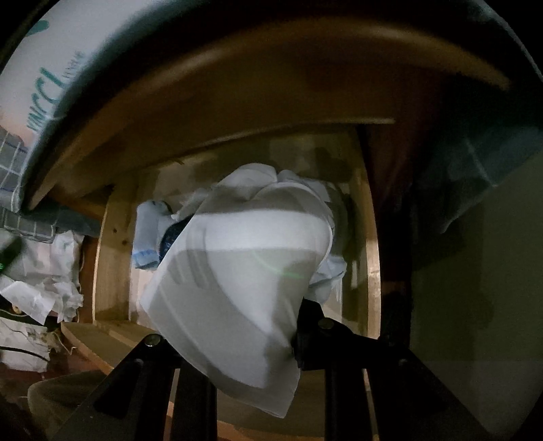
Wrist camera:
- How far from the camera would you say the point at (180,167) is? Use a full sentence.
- The point at (180,167) is at a depth of 12.4 inches.
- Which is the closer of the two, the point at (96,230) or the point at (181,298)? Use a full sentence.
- Of the point at (96,230) and the point at (181,298), the one in front from the camera's view is the point at (181,298).
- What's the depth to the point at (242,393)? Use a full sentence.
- From the lens, the point at (242,393) is about 2.7 inches away.
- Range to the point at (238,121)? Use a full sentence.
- The point at (238,121) has a depth from the camera of 3.9 inches.
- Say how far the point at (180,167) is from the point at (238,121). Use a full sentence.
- Measured point to point, the point at (180,167) and the point at (238,121) are 10.2 inches apart.
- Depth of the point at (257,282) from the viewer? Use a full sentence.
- In camera coordinates, the point at (257,282) has a depth of 3.7 inches.
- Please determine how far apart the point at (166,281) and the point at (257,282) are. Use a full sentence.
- The point at (166,281) and the point at (257,282) are 1.7 inches apart.
